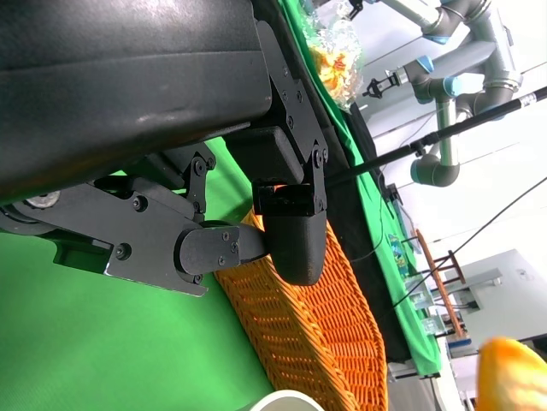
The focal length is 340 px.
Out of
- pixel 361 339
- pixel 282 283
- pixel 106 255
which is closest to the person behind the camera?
pixel 106 255

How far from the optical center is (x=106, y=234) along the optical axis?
0.08 meters

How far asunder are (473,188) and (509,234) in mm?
392

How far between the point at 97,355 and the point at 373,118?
1708mm

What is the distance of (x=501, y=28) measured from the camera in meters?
1.43

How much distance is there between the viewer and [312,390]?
0.33m

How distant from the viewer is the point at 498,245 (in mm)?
2111

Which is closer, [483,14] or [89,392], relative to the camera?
[89,392]

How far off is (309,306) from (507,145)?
1.94 metres

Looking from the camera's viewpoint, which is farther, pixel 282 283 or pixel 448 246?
pixel 448 246

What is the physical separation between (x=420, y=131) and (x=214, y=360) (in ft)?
6.28

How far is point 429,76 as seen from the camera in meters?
1.36

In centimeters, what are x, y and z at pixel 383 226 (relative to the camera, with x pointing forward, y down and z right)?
(105.2, 6.2, 32.4)

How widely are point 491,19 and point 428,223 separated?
1153mm

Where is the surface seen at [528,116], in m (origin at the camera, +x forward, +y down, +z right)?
(1.808, -0.488, 1.359)

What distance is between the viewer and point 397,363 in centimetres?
103.4

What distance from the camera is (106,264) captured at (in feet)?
0.26

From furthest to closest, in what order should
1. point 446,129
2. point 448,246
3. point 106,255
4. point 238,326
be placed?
point 448,246
point 446,129
point 238,326
point 106,255

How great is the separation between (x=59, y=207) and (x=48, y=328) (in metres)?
0.16

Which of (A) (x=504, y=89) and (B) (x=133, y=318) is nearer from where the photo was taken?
(B) (x=133, y=318)

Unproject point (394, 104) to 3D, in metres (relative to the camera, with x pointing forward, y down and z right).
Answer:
(1.661, -0.504, 0.570)

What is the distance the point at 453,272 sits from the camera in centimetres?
138.5

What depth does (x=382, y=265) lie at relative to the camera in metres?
0.97
